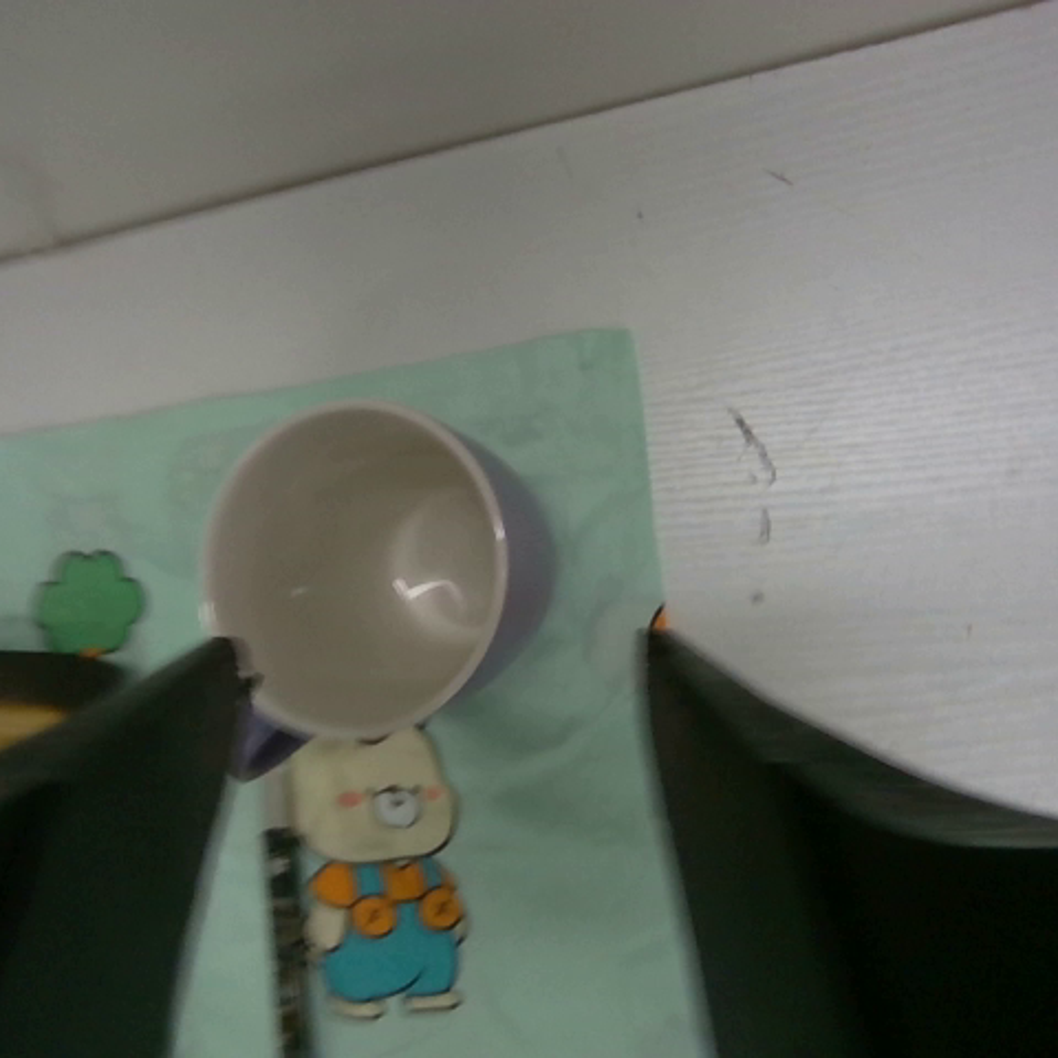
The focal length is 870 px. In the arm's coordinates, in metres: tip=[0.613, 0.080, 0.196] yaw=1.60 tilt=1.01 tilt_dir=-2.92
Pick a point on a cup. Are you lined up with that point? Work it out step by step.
Cup: at (382, 560)
Going straight down, the gripper lands at: (592, 639)
Offset right in the image ≈ -0.072 m
Offset up in the image ≈ 0.028 m
Image right, in the arm's axes = (cos(yaw), sin(yaw)) = (cos(1.60), sin(1.60)) = (-0.029, 1.000)
Image up, in the arm's axes = (-sin(yaw), cos(yaw)) = (-1.000, -0.029)
Move = offset right × image right + offset up × image up = -0.072 × (-0.029, 1.000) + 0.028 × (-1.000, -0.029) = (-0.026, -0.073) m
Goal = tip + move = (0.613, 0.080) + (-0.026, -0.073) = (0.587, 0.007) m
Distance to move = √((-0.026)² + (-0.073)²) = 0.077 m
Lined up (within 0.02 m)? 0.077 ≥ 0.02, so no
